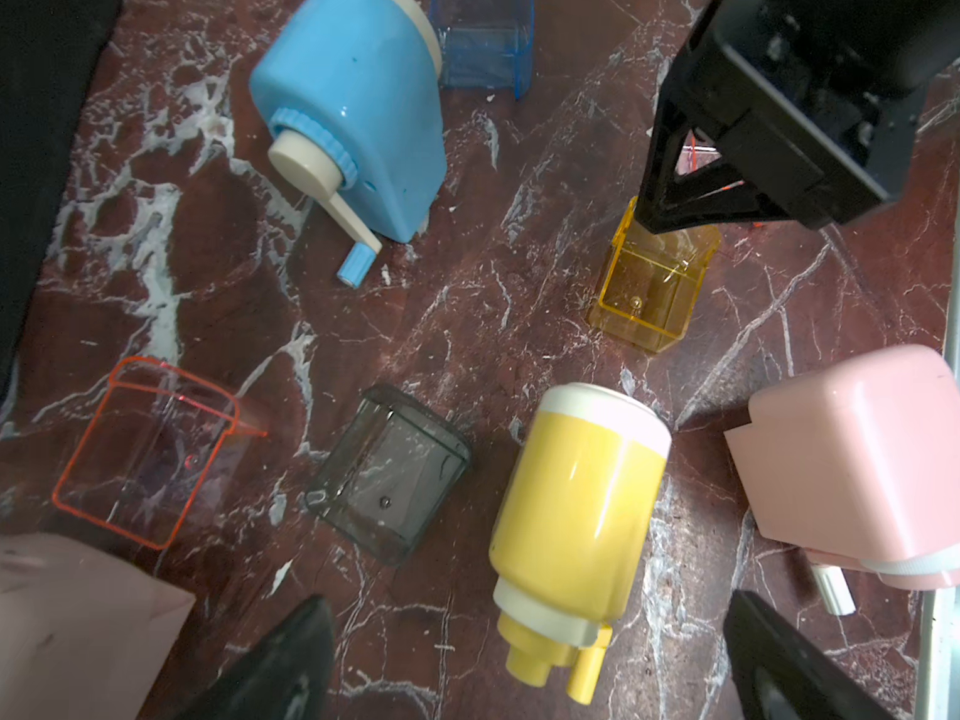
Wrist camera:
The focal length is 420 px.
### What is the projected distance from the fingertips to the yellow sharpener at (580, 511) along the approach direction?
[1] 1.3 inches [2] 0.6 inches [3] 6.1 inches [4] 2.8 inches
[1] 1.3 inches

